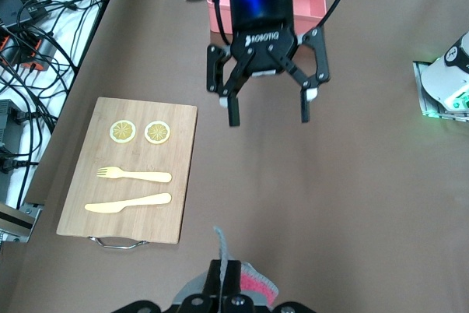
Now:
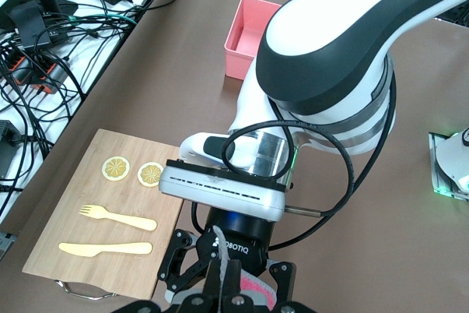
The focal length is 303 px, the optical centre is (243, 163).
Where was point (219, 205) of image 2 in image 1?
moved
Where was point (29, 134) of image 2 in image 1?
[32, 110]
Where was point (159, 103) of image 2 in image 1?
[152, 65]
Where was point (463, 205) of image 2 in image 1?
[451, 124]
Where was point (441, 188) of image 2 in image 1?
[429, 111]
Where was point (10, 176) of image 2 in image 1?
[23, 151]
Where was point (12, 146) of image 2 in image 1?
[18, 124]
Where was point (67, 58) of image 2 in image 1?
[51, 33]
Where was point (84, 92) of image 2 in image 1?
[75, 65]
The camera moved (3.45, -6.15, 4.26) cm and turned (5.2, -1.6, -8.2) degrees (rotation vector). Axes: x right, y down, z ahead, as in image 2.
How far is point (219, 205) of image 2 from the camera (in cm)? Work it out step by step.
Same point in image 1: it moved, so can't triangulate
Estimated depth ≈ 29.1 cm
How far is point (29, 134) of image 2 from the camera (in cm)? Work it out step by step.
Same point in image 1: (32, 110)
Lens distortion: small
With the camera's turn undone = (32, 110) rotated by (-5.2, 1.6, 8.2) degrees = (55, 111)
Shift in x = 55 − 29 = 26 px
Pixels from centre = 55 − 243 = -188 px
Depth = (focal length × move right − pixels from centre × move ahead) / shift = (303 × 3.45 − (-188) × 4.26) / 26 = (1045.35 − (-800.88)) / 26 = 1846.23 / 26 = 71.0 cm
